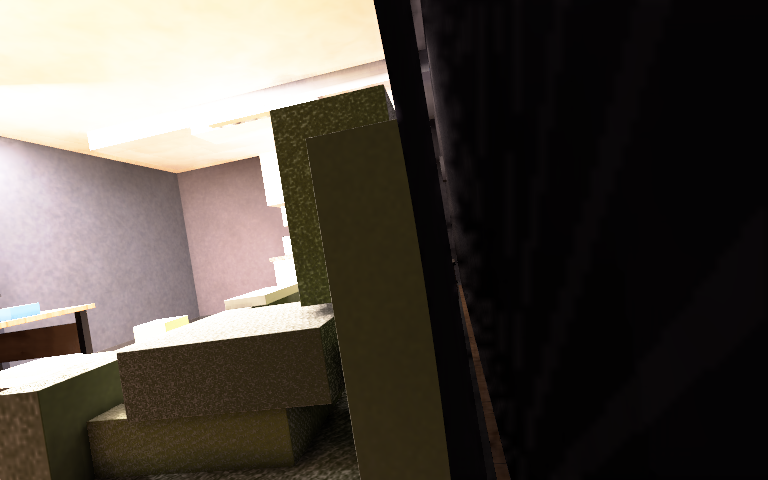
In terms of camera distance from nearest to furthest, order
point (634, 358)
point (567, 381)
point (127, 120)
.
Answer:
point (634, 358) → point (567, 381) → point (127, 120)

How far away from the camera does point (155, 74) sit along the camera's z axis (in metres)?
3.393

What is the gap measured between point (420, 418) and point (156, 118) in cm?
477.6

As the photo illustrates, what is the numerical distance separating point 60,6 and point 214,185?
4436 millimetres

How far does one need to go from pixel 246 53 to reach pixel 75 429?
327.8 centimetres

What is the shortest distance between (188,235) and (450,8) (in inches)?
278.67

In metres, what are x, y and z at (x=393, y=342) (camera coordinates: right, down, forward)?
(0.015, 0.162, 0.596)

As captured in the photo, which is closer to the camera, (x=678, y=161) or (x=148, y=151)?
(x=678, y=161)

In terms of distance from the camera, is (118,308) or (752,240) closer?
(752,240)

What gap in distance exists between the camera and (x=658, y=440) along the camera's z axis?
0.564 feet

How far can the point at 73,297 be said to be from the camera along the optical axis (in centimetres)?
463.4

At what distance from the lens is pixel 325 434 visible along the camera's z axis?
2.689ft

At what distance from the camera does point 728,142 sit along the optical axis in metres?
0.103

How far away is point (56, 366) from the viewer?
227.2 cm

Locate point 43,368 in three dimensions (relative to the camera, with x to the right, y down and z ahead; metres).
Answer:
(-1.987, 0.750, 2.201)

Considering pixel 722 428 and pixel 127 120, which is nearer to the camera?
pixel 722 428

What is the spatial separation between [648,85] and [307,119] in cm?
76.0

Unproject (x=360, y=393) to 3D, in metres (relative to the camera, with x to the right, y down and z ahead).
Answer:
(-0.038, 0.247, 0.607)

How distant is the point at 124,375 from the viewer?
2.457 feet

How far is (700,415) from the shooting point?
136mm

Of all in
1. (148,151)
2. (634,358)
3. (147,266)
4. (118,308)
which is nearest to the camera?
(634,358)

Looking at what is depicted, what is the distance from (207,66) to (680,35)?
398.4cm

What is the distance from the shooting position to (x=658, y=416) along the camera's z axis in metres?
0.168
